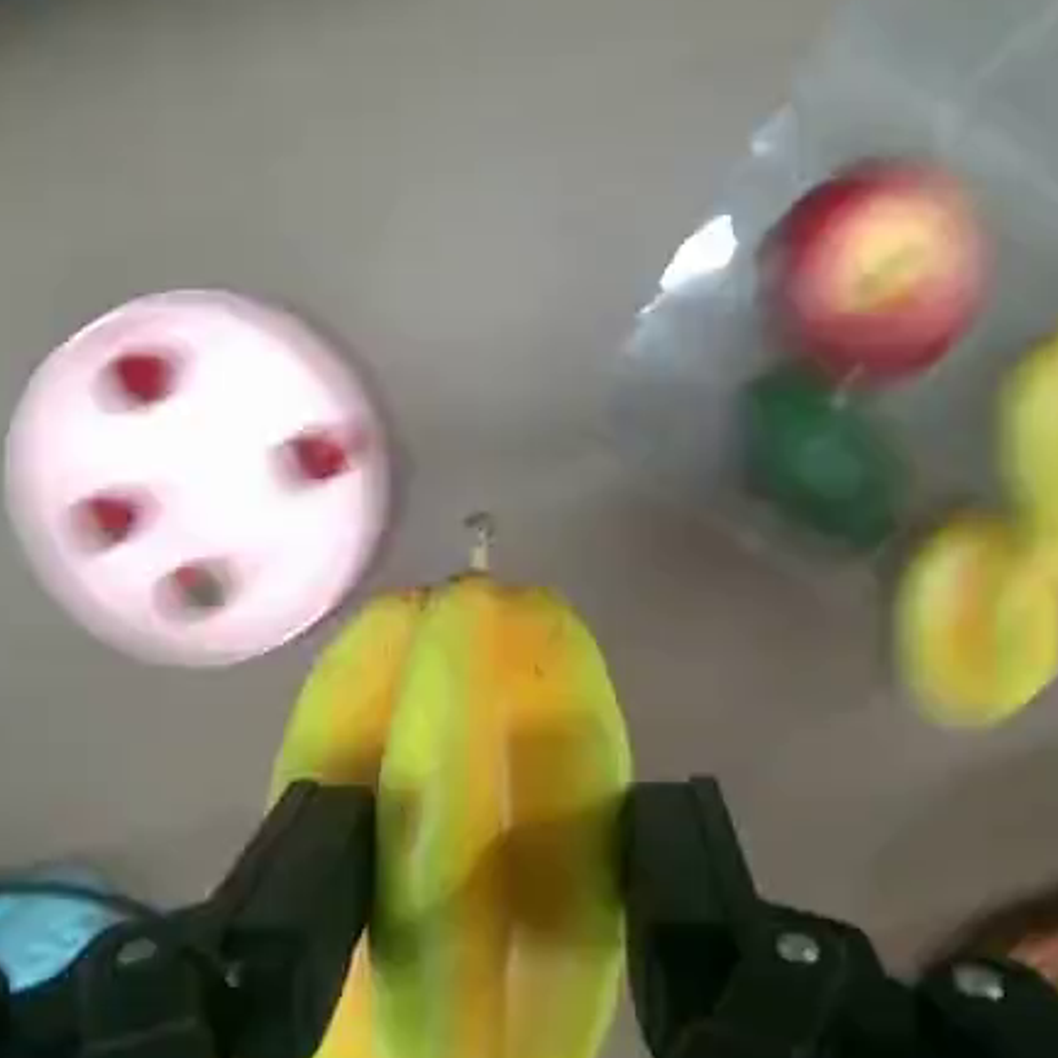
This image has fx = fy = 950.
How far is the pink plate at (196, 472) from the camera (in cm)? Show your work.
True span ≈ 20.2 cm
Edges: (115, 312), (280, 642)
Apparent span = √((280 - 115)² + (642 - 312)²) = 369 px
Depth = focal length · true span / apparent span = 950 · 20.2 / 369 = 52.0 cm
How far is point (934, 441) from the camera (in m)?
0.501
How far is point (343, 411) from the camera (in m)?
0.507
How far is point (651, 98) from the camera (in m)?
0.472
